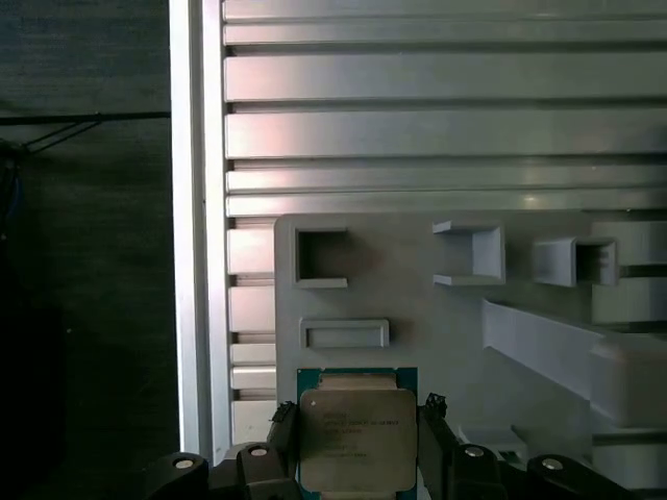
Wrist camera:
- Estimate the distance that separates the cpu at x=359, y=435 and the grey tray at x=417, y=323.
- 5.5in
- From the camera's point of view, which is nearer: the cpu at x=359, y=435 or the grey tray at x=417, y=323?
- the cpu
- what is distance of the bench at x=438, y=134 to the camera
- 11.2in
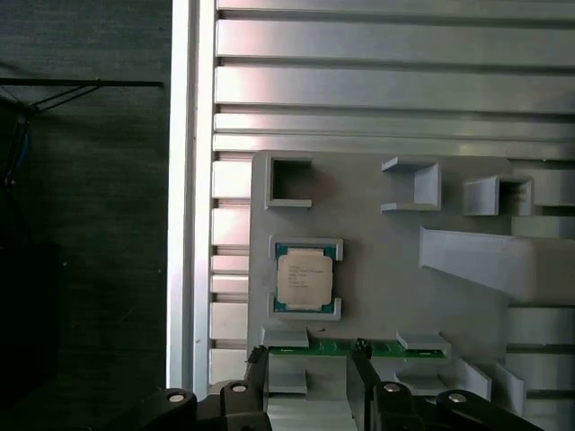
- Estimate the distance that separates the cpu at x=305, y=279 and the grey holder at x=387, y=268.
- 2.8in
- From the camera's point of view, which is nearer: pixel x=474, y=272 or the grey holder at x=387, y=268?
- pixel x=474, y=272
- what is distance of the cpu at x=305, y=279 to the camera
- 11.0in
